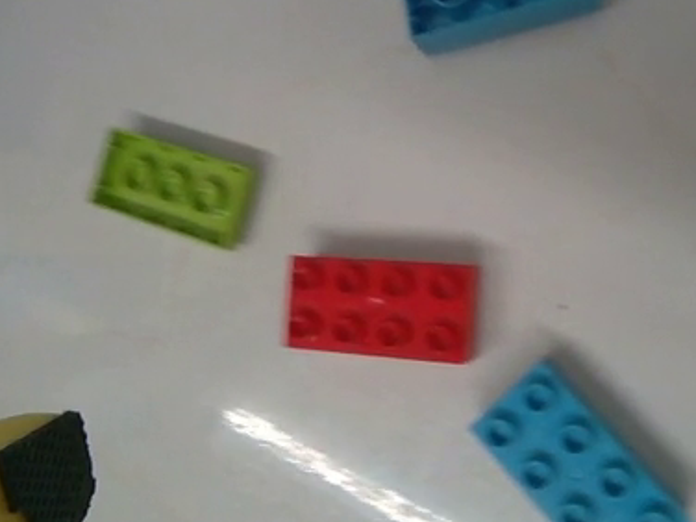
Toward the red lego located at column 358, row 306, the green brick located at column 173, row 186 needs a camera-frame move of 74 millimetres right, 40 millimetres down and 37 millimetres back.
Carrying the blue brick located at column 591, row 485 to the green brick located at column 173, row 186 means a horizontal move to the left in the frame.
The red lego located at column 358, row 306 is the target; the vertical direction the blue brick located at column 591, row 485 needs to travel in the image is up.
